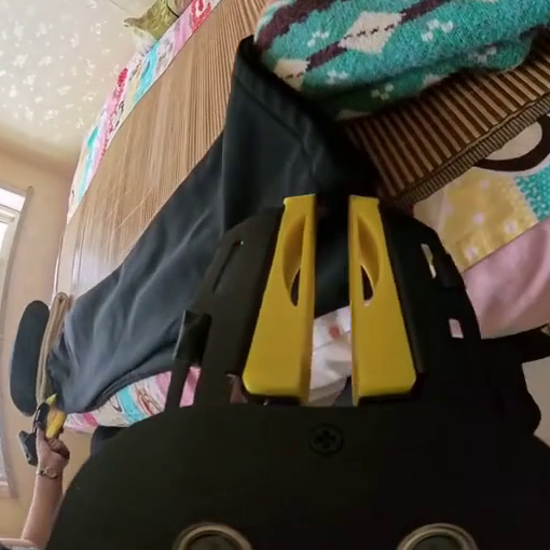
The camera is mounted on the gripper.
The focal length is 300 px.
Judging from the image, how far is the spot at pixel (106, 178) from the spot at pixel (146, 5) in mm?
1149 mm

Find the real distance, not the image one, between the spot at pixel (112, 216) and the spot at pixel (137, 77). In mm, please.
897 mm

Let me check the distance from the spot at pixel (471, 62) to the spot at pixel (156, 3). In mm, please.
1743 mm

the depth at the spot at pixel (112, 216) in mm?
838 mm

Give the depth of the spot at pixel (471, 62) relative to the camera. In mm, please.
152 mm

Say the depth of the spot at pixel (106, 178). In mm, please.
1032 mm

Has the spot at pixel (156, 3) got more than 700 mm of space between it and the camera? Reply YES or NO.
YES

If I'm looking through this camera, how far away is the spot at pixel (146, 5) in mm?
1207 mm

